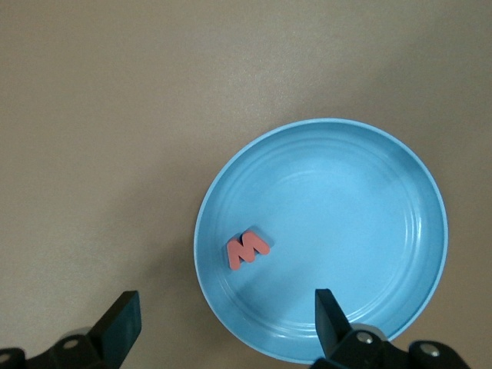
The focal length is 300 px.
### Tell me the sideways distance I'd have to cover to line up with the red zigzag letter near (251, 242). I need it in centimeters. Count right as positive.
1.5

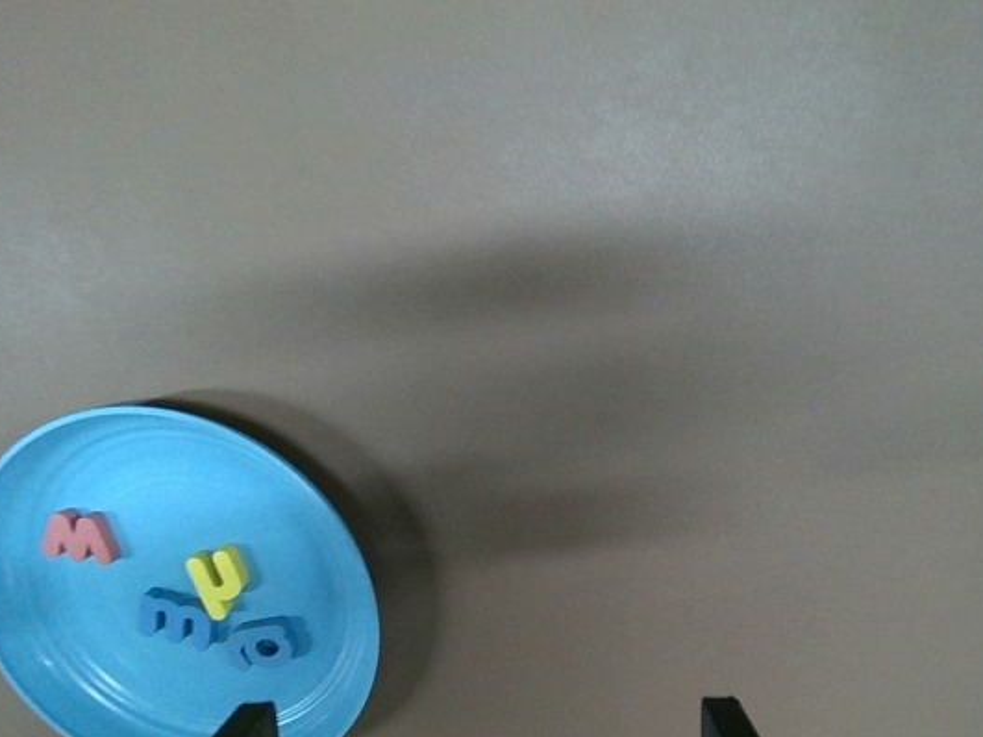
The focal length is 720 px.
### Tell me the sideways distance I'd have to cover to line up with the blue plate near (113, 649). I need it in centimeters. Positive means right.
-20.3

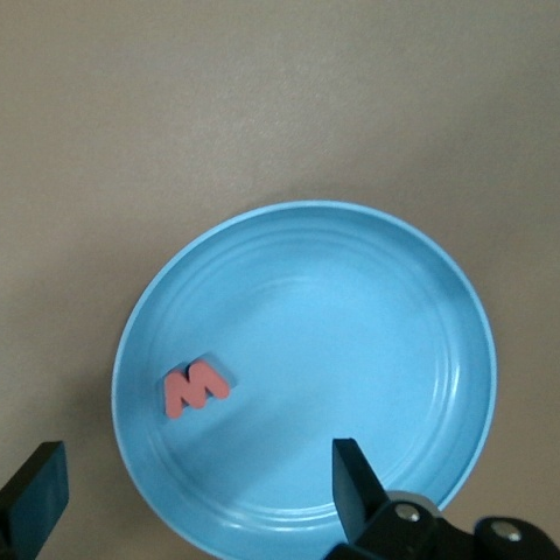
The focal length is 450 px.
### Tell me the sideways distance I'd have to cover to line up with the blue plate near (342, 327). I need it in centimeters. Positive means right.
7.3

